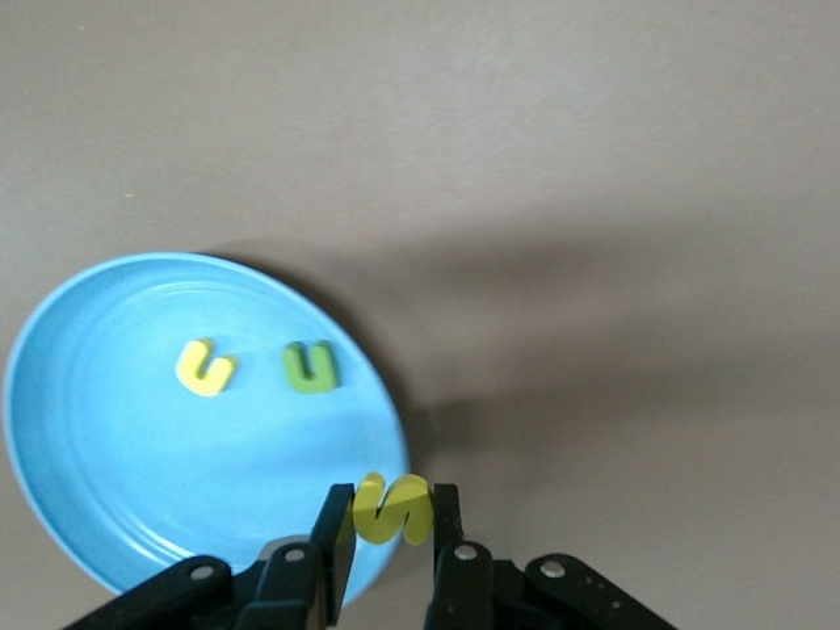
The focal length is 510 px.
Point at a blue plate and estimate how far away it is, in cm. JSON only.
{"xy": [147, 473], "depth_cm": 26.7}
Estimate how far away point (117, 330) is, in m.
0.246
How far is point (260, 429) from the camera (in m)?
0.251
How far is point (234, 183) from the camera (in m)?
0.225
